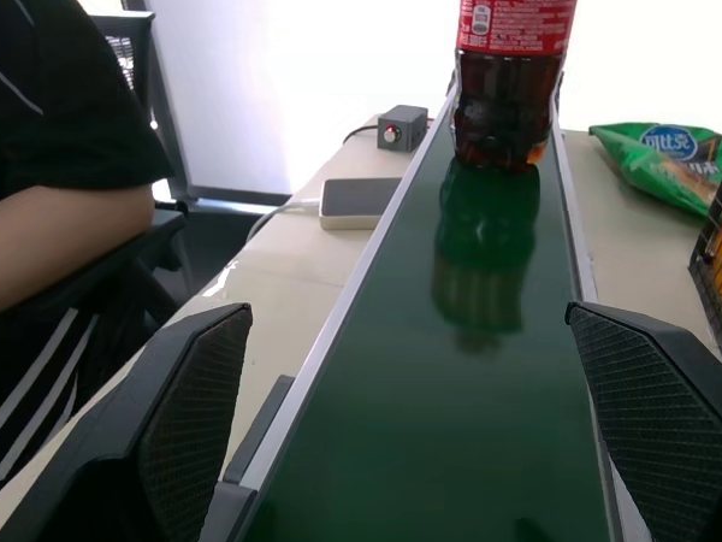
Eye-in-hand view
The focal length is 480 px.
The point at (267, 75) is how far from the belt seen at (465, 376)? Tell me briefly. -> ~90.3 cm
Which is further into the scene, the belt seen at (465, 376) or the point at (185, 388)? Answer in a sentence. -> I'd go with the belt seen at (465, 376).
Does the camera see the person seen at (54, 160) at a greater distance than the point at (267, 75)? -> No
